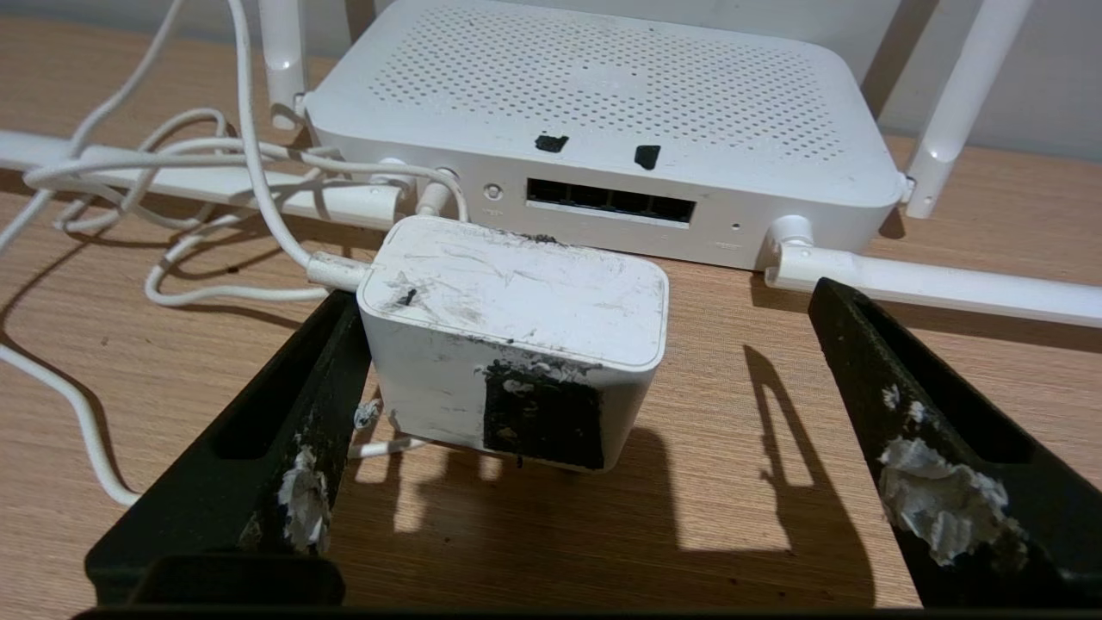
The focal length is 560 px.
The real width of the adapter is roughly 50 millimeters.
